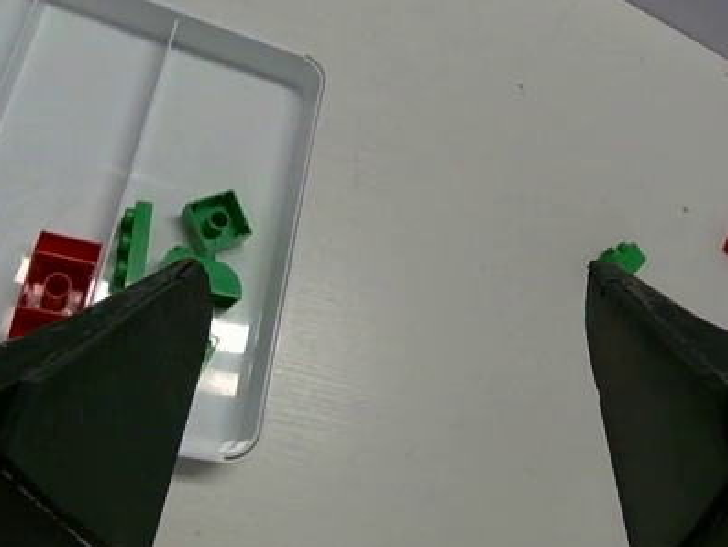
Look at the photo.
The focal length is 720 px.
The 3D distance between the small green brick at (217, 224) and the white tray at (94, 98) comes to 113 mm.
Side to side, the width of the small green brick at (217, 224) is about 37 mm.
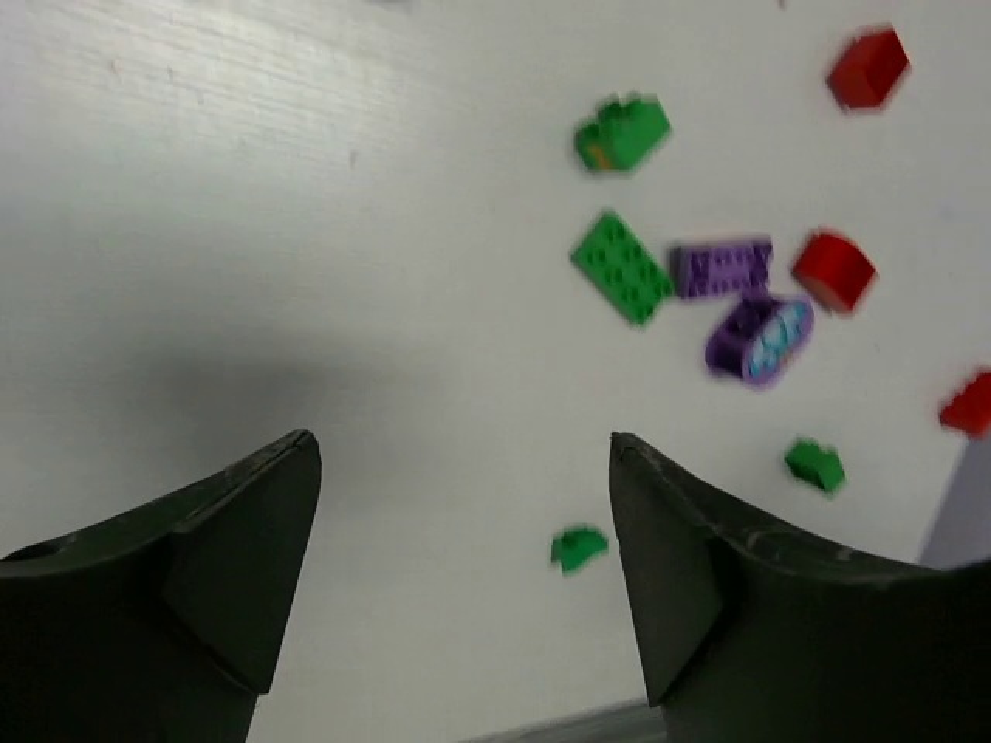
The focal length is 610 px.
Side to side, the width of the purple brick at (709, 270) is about 32 mm.
